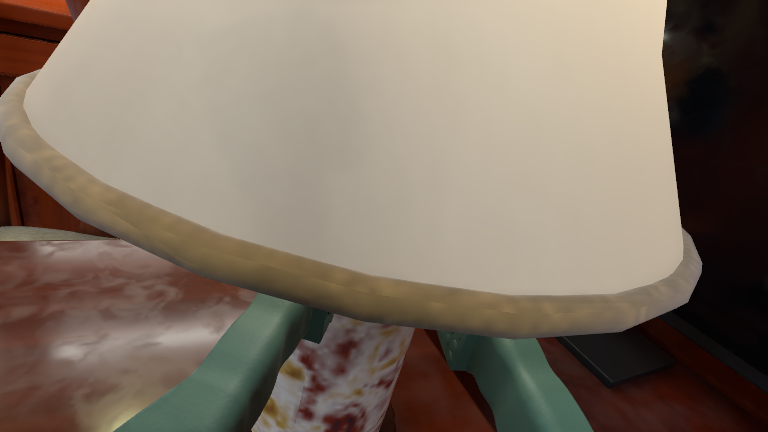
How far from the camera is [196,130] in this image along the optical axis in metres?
0.069

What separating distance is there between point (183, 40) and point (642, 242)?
0.346ft

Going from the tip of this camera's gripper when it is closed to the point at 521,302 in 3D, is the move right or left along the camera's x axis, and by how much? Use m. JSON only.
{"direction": "right", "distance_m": 0.020}

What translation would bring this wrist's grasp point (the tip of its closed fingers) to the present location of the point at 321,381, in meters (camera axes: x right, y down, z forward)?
(-0.033, 0.065, 0.044)

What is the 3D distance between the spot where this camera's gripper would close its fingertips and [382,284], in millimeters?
73

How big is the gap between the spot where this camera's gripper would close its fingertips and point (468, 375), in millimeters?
428

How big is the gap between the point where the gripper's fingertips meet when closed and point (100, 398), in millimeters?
249

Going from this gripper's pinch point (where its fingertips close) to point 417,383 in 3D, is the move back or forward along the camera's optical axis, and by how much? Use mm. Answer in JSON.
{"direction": "forward", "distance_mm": 193}

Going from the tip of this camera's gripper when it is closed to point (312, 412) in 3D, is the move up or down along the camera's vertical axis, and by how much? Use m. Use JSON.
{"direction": "down", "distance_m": 0.084}

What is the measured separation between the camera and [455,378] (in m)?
0.343

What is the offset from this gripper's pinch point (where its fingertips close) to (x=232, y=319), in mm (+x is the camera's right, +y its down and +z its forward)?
(-139, 80, 208)

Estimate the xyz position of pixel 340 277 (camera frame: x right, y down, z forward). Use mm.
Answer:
(-7, 10, 62)

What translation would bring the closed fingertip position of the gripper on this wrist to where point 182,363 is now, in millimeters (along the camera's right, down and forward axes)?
(-156, 99, 156)

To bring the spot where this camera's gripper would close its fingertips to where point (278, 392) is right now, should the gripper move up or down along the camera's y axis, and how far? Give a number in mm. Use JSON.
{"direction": "down", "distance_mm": 75}

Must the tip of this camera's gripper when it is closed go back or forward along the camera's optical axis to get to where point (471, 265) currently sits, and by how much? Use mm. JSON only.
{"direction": "back", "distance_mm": 67}

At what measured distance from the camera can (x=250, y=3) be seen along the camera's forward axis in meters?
0.072

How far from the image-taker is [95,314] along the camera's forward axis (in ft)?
1.026

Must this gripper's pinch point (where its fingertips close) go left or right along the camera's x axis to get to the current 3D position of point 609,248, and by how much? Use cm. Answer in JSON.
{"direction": "right", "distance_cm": 4.3}

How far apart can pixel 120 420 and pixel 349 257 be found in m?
0.271
